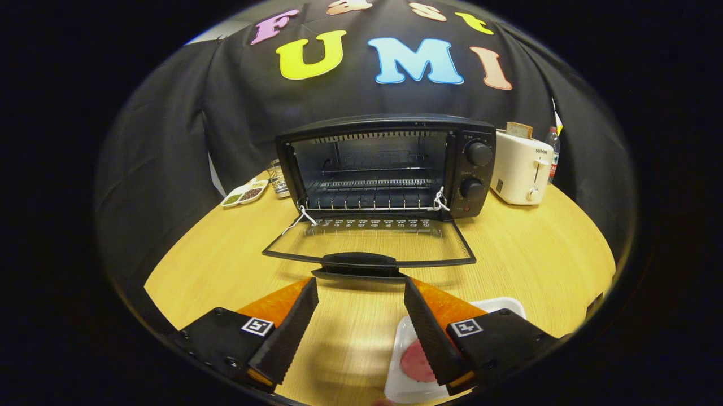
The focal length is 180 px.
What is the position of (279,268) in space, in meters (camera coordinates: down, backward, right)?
(0.109, -0.237, -0.132)

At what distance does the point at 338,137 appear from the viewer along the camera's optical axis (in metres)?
0.228

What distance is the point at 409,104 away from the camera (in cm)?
53.3

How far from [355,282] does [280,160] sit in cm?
22.5

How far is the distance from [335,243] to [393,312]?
6.26 inches

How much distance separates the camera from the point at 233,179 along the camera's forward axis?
28.94 inches

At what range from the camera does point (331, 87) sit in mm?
513

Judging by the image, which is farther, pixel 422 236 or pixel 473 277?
pixel 422 236

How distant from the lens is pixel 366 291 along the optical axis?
0.197 meters

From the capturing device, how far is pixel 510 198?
0.309m

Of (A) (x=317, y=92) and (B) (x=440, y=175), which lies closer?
(B) (x=440, y=175)

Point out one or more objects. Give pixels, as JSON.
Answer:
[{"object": "white tray", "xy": [404, 338]}, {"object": "table", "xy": [536, 254]}]

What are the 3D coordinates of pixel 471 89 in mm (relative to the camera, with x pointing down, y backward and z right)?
(-513, -455, 402)

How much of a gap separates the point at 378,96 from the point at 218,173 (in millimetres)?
883

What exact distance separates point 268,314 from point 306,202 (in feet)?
0.776

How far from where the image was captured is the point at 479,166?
220mm

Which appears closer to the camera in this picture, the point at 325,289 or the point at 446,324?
the point at 446,324

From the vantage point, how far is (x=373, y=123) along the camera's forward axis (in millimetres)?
213
